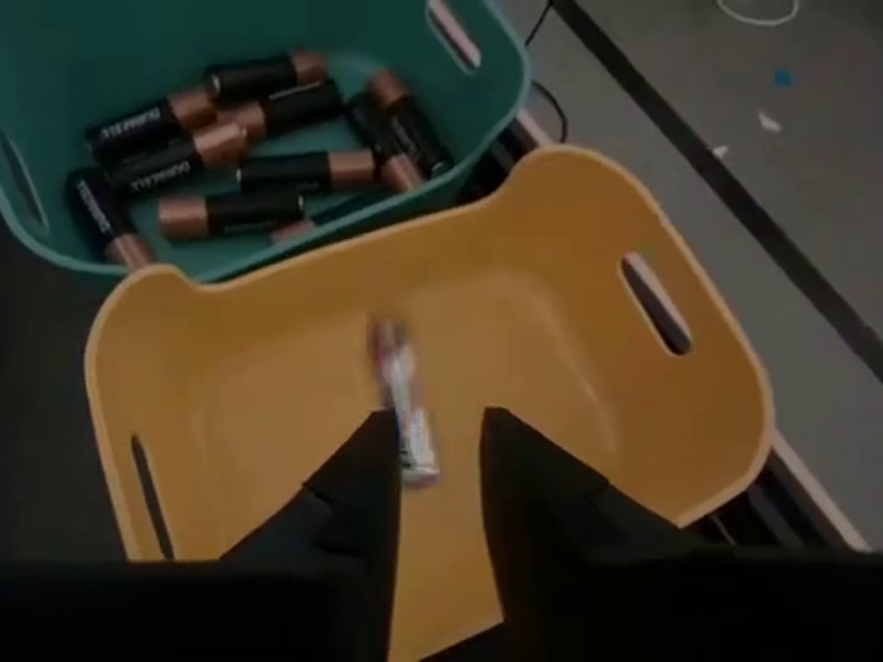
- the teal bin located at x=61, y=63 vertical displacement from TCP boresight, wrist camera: Up by 7.0 cm.
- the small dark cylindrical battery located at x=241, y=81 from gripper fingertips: 17.4 cm.
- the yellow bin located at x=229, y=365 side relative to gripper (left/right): Left.
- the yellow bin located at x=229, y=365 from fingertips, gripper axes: Left by 5.6 cm, down by 2.1 cm, forward by 8.0 cm.
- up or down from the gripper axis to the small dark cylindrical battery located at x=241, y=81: Up.
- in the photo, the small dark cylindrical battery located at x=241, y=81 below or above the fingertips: Above.
